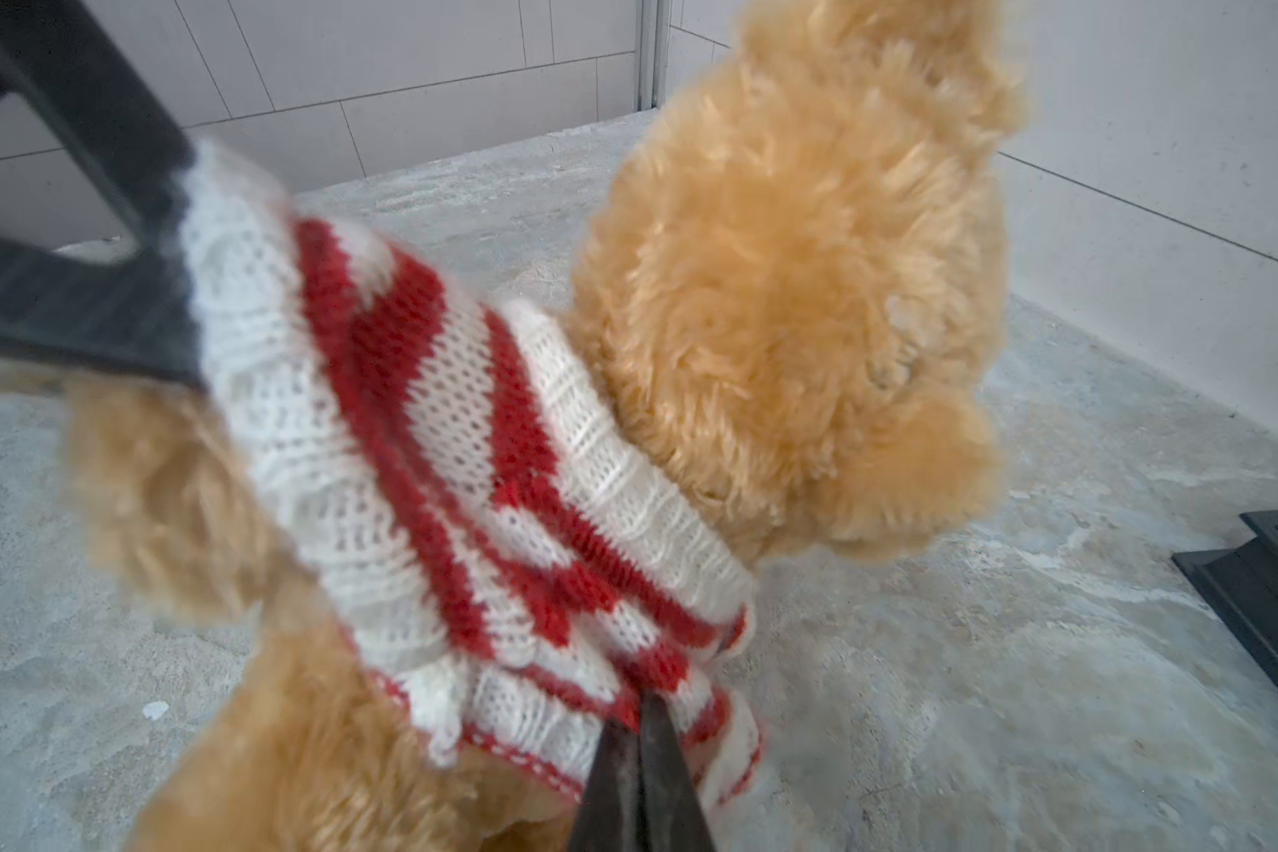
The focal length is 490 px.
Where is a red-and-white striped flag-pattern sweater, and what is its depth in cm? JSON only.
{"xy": [531, 580], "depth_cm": 7.6}
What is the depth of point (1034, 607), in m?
0.240
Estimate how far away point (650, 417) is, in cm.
9.4
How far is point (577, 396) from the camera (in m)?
0.083
